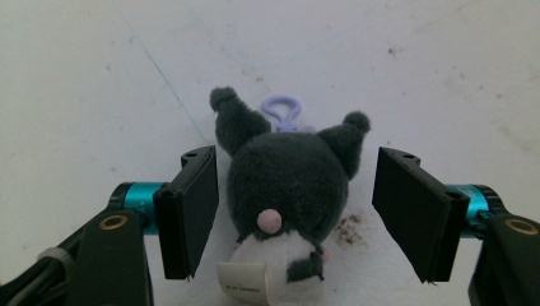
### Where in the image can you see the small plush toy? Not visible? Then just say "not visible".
(x=287, y=185)

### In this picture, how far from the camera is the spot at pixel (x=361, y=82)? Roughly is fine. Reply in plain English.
I'd say 0.22 m.

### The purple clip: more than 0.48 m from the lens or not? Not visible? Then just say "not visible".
No

